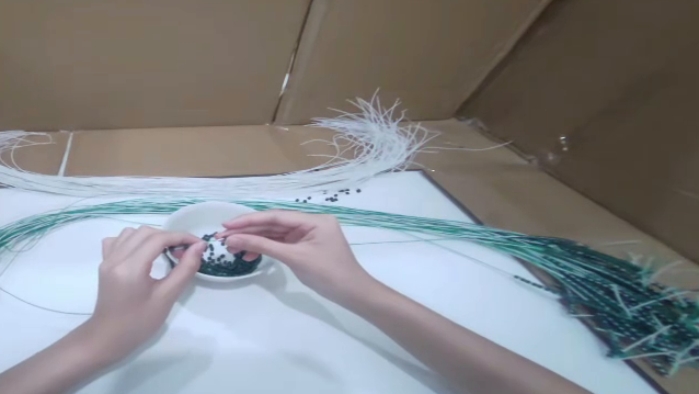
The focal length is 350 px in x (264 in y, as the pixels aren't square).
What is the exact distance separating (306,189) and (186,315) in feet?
0.86

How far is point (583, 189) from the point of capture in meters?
0.65

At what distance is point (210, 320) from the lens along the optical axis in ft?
0.96

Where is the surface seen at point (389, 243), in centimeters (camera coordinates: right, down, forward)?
(3.7, 6.6, 44.0)

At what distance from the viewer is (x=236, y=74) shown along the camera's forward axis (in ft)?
3.56

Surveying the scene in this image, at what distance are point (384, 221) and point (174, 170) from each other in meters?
0.88

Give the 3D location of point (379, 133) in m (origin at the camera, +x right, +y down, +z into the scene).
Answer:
(0.040, -0.126, 0.594)

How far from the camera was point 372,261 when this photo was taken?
1.298 feet

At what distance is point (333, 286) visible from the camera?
26.4cm

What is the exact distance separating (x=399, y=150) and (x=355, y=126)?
0.364ft

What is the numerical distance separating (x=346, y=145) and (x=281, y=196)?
0.18 metres

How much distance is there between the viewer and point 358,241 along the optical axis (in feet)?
1.40

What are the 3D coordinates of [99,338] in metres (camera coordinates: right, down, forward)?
(-0.149, 0.125, 0.186)

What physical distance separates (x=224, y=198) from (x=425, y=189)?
271 millimetres

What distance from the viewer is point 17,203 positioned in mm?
294

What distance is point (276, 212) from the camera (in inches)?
10.48

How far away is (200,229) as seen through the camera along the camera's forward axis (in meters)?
0.32
